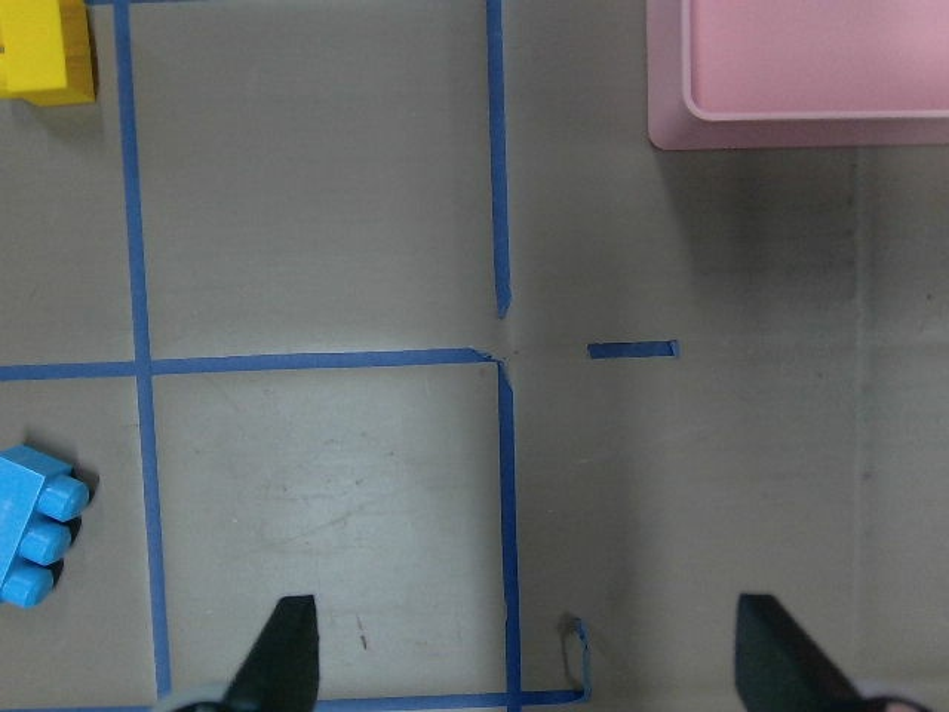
(1) Which direction, left or right, would a camera pan that heads away from the blue block located at (40, 493)?
[A] left [B] right
Solution: B
(2) Is a small rightward camera yaw a good way to centre the yellow block located at (45, 33)?
[A] no [B] yes
Solution: A
(3) In OpenGL-style texture coordinates with v = 0 at the bottom of the image, which has the greater v, the blue block located at (40, 493) or the yellow block located at (45, 33)?
[A] the blue block [B] the yellow block
Solution: B
(4) If the robot shifts sideways to the camera's right, does it go toward or away from the blue block located at (40, 493)?
[A] toward [B] away from
Solution: B
